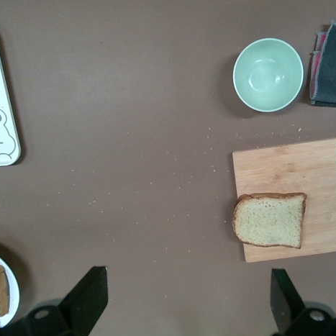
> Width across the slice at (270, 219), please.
Around 13.9 centimeters.
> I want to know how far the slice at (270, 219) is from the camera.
Around 55.3 centimeters.
